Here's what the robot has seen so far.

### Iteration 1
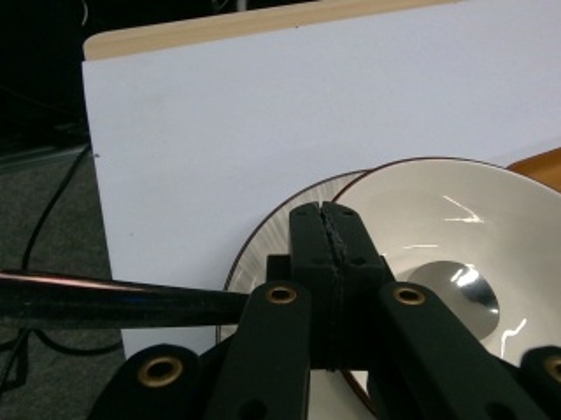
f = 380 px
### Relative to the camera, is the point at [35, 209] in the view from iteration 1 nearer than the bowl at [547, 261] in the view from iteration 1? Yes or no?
no

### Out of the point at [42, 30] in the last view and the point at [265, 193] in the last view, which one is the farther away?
the point at [42, 30] in the last view


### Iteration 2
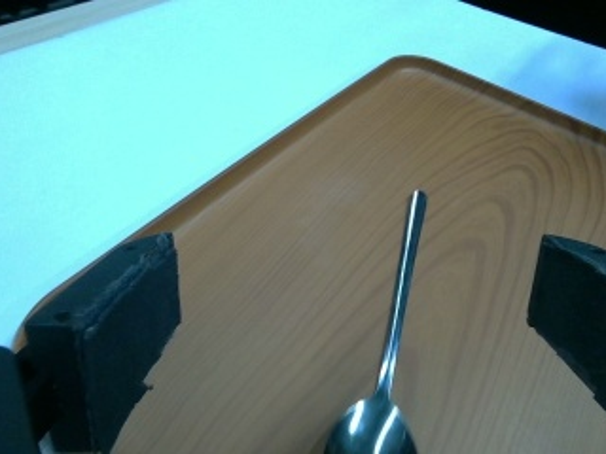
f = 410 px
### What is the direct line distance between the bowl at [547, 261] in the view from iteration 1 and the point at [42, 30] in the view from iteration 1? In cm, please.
132.5 centimetres

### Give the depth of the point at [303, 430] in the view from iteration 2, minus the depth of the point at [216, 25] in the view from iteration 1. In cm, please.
-24.7 centimetres

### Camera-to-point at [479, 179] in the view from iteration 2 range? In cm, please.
28.3 centimetres

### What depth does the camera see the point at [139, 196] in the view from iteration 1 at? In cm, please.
24.3 centimetres

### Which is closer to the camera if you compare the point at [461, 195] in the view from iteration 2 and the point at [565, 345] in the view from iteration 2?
the point at [565, 345] in the view from iteration 2

